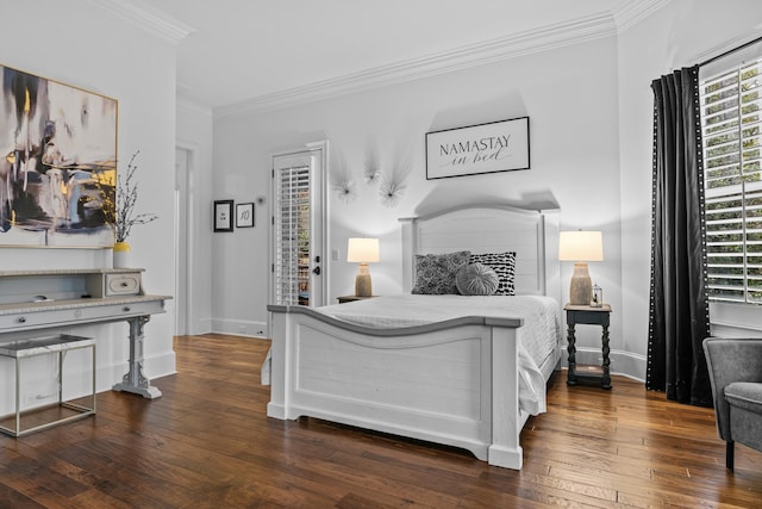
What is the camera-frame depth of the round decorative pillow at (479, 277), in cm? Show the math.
Opposite edges: (455, 279), (499, 280)
Actual span across the line of sight ≈ 35.1 cm
Span in the image = √((499 − 455)² + (280 − 279)²) = 44 px
Focal length ≈ 490 px
Distance from the camera = focal length × actual span / span in the image = 490 × 35.1 / 44 = 390.9 cm
